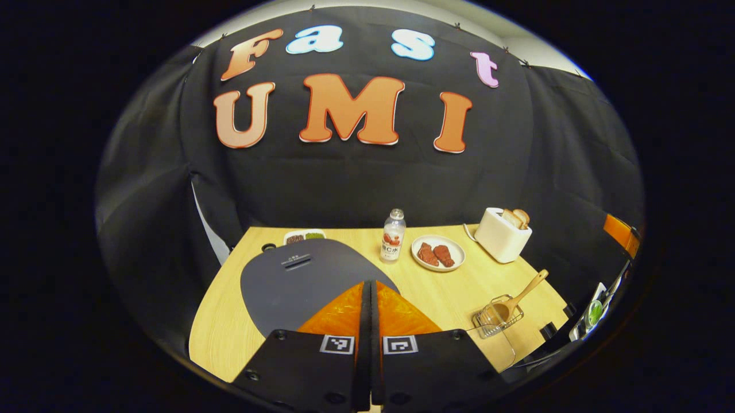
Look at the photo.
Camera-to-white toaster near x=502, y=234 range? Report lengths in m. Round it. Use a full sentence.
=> The camera sees the white toaster near x=502, y=234 at a depth of 0.51 m.
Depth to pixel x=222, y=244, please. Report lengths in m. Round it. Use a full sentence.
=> The distance between the lens and pixel x=222, y=244 is 0.81 m.
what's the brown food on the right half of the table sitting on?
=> it's sitting on a round, light-coloured plate.
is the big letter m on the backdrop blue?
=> no, it's orange-brown.
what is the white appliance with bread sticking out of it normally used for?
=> it's used for toasting slices of bread.
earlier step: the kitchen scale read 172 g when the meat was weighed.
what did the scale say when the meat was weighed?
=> 172 g
